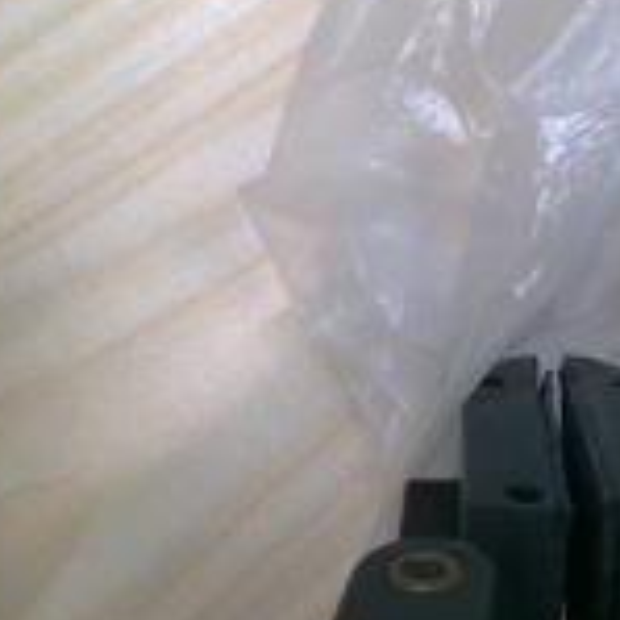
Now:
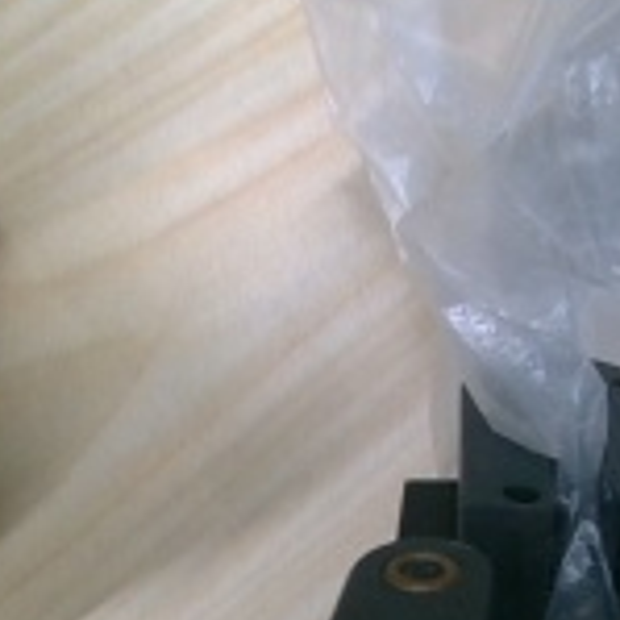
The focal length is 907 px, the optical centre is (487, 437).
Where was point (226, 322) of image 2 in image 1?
[186, 462]
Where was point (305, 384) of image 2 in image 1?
[287, 537]
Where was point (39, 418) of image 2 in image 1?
out of view
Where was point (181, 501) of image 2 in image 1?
out of view
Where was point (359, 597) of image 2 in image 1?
on the gripper
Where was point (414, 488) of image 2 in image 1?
on the gripper
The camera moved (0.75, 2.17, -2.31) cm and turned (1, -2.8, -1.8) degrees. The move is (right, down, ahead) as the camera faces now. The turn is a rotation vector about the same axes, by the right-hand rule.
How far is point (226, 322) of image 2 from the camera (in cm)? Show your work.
In image 1: (186, 462)
Lens distortion: small
With the camera's turn undone = (186, 462) rotated by (-1, 2.8, 1.8) degrees = (233, 469)
Shift in y = 469 − 322 = 147 px
Pixels from centre = 469 − 437 = 32 px
Depth = (focal length × move down − pixels from centre × move ahead) / shift = (907 × 2.17 − 32 × (-2.31)) / 147 = (1968.19 − (-73.92)) / 147 = 2042.11 / 147 = 13.9 cm
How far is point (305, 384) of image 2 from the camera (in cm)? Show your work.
In image 1: (287, 537)
Lens distortion: small
With the camera's turn undone = (287, 537) rotated by (-1, 2.8, 1.8) degrees = (329, 546)
Shift in y = 546 − 384 = 162 px
Pixels from centre = 546 − 437 = 109 px
Depth = (focal length × move down − pixels from centre × move ahead) / shift = (907 × 2.17 − 109 × (-2.31)) / 162 = (1968.19 − (-251.79)) / 162 = 2219.98 / 162 = 13.7 cm
